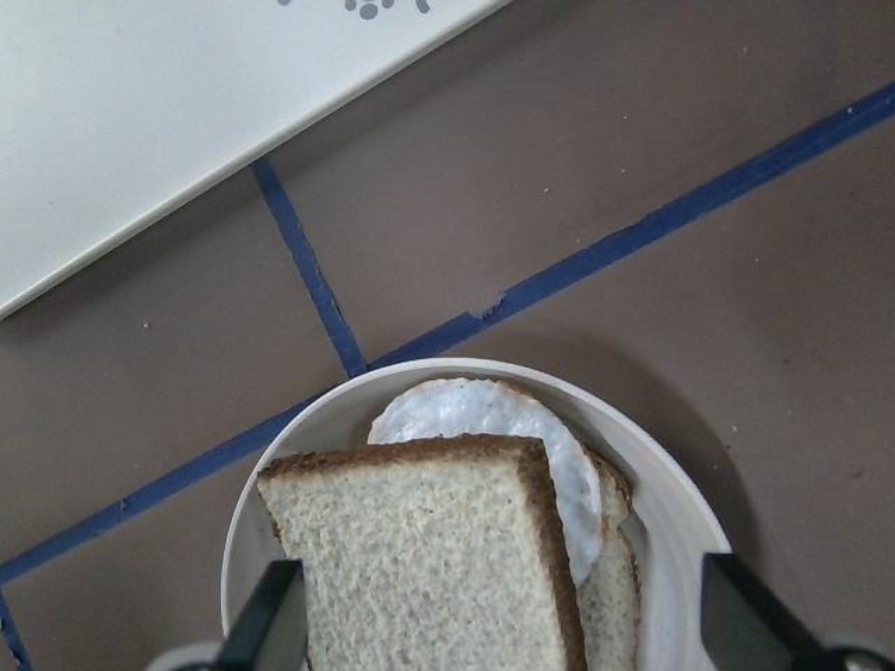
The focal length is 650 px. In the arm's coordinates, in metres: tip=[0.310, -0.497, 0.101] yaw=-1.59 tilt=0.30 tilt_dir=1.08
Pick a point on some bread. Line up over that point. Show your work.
Bread: pixel (430, 545)
Spot straight below the gripper: (526, 523)
Offset right in the picture ≈ -0.034 m
Offset up in the picture ≈ -0.012 m
Picture right, in the arm's axes = (cos(yaw), sin(yaw)) = (cos(-1.59), sin(-1.59)) = (-0.019, -1.000)
Picture up, in the arm's axes = (-sin(yaw), cos(yaw)) = (1.000, -0.019)
Move = offset right × picture right + offset up × picture up = -0.034 × (-0.019, -1.000) + (-0.012) × (1.000, -0.019) = (-0.011, 0.034) m
Goal = tip + move = (0.310, -0.497) + (-0.011, 0.034) = (0.299, -0.463) m
Distance to move = √((-0.011)² + 0.034²) = 0.036 m
Lined up before moving (within 0.02 m)? 0.036 ≥ 0.02, so no
